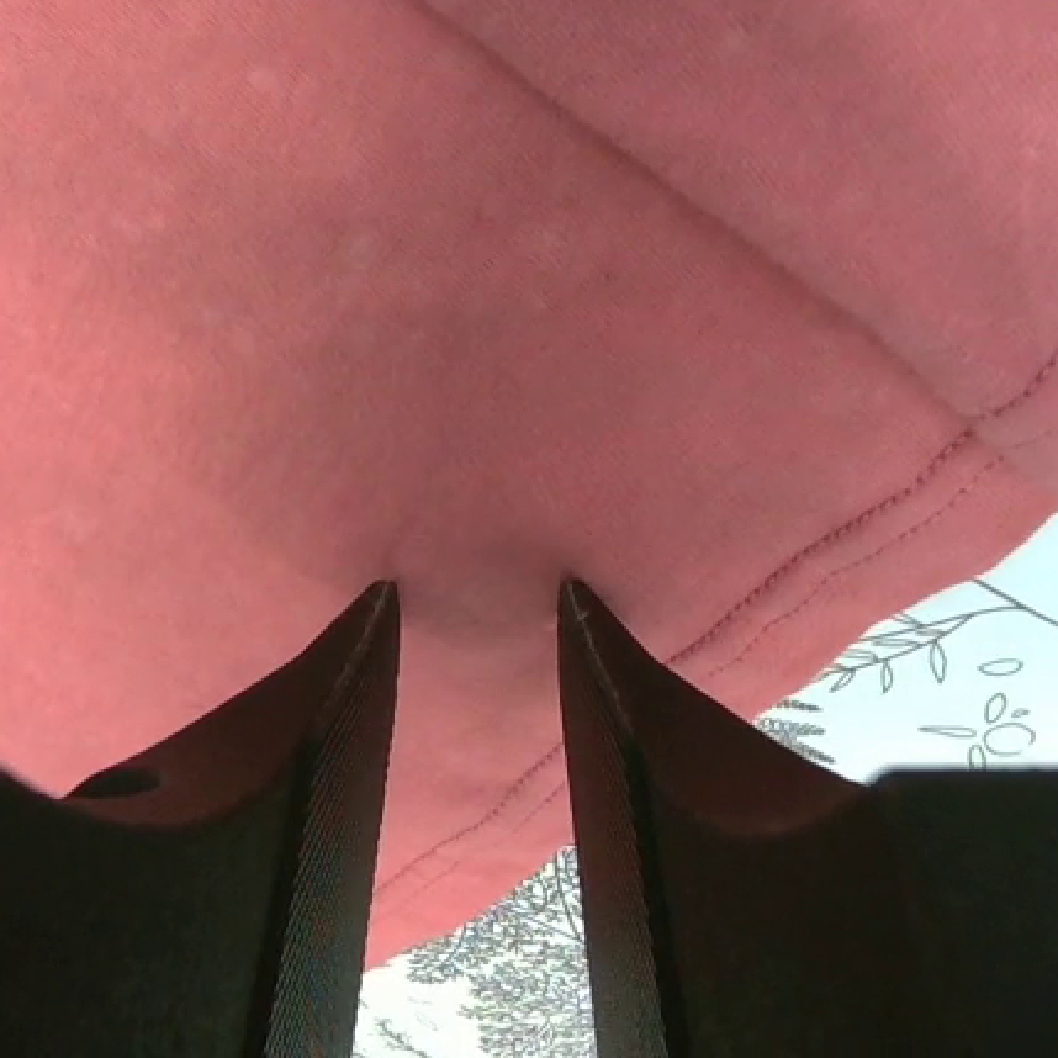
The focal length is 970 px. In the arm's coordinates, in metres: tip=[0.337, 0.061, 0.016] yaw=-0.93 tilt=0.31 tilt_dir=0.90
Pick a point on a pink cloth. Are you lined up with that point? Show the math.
Pink cloth: at (200, 255)
Going straight down, the gripper lands at: (477, 588)
Error right in the image ≈ -0.035 m
Error up in the image ≈ 0.054 m
Image right, in the arm's axes = (cos(yaw), sin(yaw)) = (cos(-0.93), sin(-0.93)) = (0.598, -0.802)
Image up, in the arm's axes = (-sin(yaw), cos(yaw)) = (0.802, 0.598)
Move = error right × image right + error up × image up = -0.035 × (0.598, -0.802) + 0.054 × (0.802, 0.598) = (0.022, 0.060) m
Goal = tip + move = (0.337, 0.061) + (0.022, 0.060) = (0.359, 0.121) m
Distance to move = √(0.022² + 0.060²) = 0.064 m
Lined up (within 0.02 m)? 0.064 ≥ 0.02, so no
